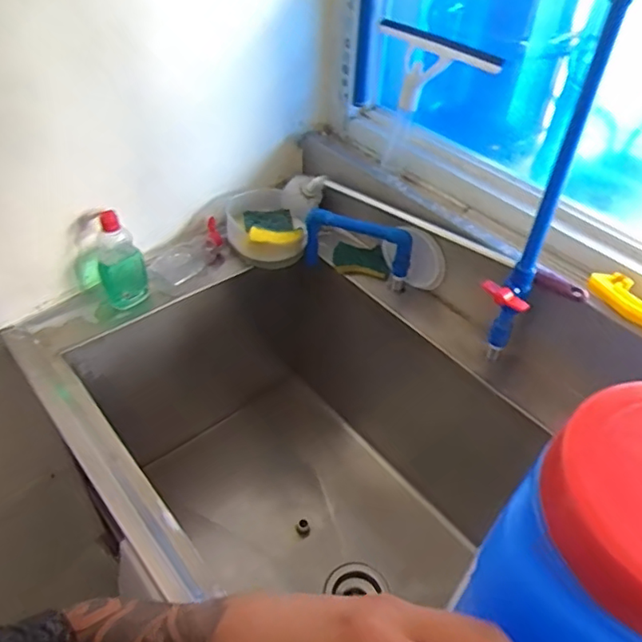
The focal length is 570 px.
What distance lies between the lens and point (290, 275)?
1016 millimetres

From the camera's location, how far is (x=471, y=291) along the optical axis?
90.9 cm

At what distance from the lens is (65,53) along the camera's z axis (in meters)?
0.771

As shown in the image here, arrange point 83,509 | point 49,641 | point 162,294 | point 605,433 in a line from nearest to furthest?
1. point 605,433
2. point 49,641
3. point 162,294
4. point 83,509

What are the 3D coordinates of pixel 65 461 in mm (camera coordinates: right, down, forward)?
(-480, 264, 1073)

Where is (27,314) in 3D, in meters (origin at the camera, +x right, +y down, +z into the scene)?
(-0.436, -0.010, 0.850)

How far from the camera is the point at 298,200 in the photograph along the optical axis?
104.0 cm

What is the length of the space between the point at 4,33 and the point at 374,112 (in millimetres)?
601

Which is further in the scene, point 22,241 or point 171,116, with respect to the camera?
point 171,116

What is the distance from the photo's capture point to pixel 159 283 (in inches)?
36.64

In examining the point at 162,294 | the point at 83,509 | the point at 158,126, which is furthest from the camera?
the point at 83,509

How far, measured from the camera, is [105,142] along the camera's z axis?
935 millimetres

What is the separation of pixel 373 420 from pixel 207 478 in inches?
15.70

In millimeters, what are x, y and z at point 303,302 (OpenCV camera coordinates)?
(-32, -35, 1076)

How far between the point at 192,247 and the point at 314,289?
0.778 ft

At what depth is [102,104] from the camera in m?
0.887

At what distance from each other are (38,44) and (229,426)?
0.738 metres

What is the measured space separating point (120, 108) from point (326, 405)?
72.5 cm

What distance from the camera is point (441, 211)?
87.6cm

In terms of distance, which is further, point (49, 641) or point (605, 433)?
point (49, 641)

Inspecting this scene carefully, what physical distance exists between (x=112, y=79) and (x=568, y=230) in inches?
27.81

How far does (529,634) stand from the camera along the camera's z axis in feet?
0.890

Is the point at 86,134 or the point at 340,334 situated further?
the point at 340,334
